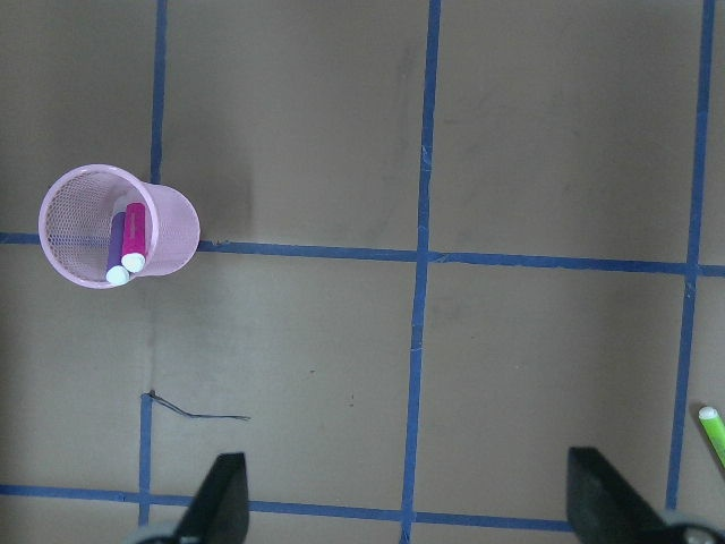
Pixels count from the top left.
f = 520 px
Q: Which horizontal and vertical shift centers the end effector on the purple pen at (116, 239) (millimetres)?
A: 201 left / 61 up
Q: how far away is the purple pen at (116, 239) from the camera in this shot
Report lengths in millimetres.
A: 394
